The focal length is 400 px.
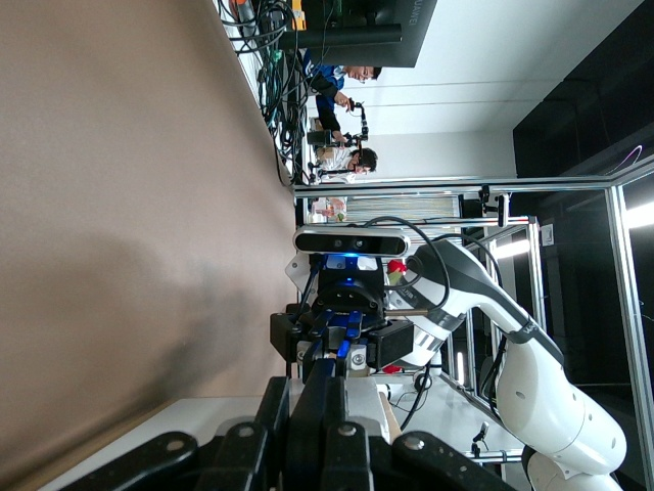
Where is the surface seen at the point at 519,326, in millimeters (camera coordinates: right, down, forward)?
(300, 121, 624)

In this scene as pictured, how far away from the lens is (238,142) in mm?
692

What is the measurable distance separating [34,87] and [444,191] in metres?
1.339

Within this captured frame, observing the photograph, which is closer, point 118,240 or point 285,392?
point 285,392

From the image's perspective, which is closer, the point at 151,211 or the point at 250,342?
the point at 151,211

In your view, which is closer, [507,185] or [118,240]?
[118,240]

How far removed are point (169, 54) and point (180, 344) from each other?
30.9 centimetres

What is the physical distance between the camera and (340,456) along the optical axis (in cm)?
10.3

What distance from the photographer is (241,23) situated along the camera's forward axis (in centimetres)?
65.2

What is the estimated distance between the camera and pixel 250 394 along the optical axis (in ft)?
2.357

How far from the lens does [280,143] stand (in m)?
1.183

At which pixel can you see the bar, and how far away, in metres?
(325, 394), 0.150 metres

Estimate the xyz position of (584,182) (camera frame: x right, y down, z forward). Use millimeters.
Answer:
(904, -241, 1399)

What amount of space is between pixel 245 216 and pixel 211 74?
0.837ft

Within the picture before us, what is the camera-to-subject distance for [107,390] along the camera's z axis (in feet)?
0.971

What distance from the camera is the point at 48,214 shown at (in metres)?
0.240

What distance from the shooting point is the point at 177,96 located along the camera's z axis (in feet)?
1.426

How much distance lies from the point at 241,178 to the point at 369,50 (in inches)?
22.01
